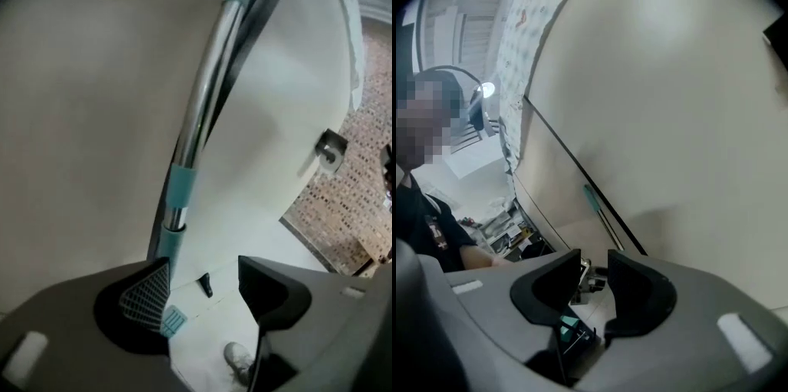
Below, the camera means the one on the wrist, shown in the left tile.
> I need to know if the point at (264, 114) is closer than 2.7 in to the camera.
No.
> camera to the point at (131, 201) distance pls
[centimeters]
The camera is 14.5 cm from the point at (131, 201).
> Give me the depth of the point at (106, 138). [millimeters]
About 91 mm from the camera.
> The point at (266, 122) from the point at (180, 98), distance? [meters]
roughly 0.147 m
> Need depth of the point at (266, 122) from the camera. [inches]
I'd say 6.6 in.
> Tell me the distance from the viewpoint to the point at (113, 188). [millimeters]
Somewhere near 122 mm.
